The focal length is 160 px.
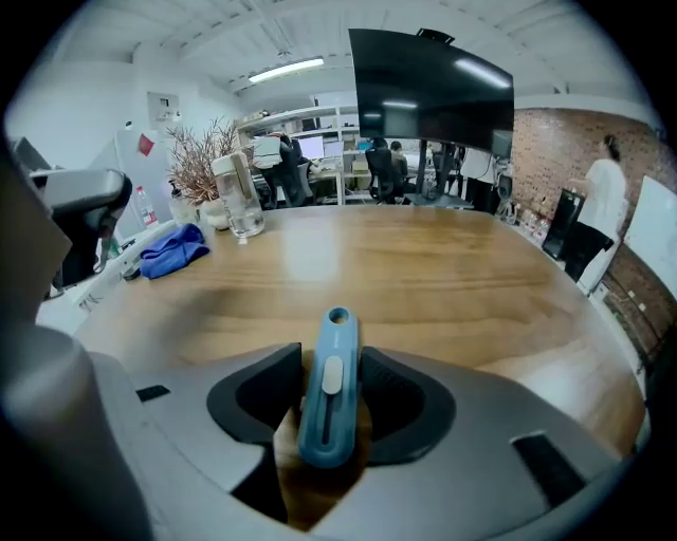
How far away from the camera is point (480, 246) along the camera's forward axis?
0.704 feet

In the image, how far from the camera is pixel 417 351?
105 mm

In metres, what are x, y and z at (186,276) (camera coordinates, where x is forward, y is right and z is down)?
(0.207, -0.247, 0.012)

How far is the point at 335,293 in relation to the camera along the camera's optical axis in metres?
0.161

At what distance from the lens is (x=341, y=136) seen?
2.185 metres

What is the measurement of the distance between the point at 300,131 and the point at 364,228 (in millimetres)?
3362

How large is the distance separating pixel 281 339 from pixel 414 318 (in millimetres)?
114

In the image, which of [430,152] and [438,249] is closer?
[438,249]

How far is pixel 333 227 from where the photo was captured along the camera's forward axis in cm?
29.7

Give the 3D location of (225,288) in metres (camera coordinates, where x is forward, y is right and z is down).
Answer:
(0.177, -0.138, 0.025)

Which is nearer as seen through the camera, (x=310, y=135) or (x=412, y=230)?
(x=412, y=230)

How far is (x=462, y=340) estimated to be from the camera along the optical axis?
0.104 metres

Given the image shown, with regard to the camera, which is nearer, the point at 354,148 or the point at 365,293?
the point at 365,293

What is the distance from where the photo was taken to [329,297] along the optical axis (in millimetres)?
157

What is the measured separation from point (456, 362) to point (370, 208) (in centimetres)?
36.4

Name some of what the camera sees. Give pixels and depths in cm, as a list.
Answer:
- glossy wooden table [423, 265]: 18.6 cm
- smooth blue plastic utility knife [326, 394]: 7.9 cm

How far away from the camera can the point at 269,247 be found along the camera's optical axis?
0.836ft

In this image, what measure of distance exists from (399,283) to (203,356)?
203 mm
